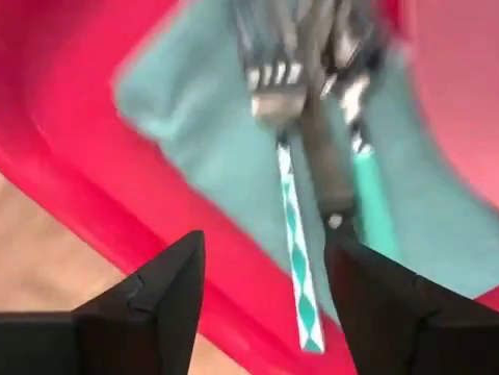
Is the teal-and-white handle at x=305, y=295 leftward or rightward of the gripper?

Right, I think.

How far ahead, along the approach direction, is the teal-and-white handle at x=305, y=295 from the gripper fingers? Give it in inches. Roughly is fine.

3 inches more.

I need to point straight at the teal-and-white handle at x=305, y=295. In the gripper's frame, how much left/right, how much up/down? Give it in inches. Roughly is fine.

You'd move 1 inch right and 3 inches down.

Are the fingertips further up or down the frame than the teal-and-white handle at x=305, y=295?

In the frame, the fingertips appear further up.

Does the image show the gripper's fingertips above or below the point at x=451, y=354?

In the image, the gripper's fingertips are above the point at x=451, y=354.

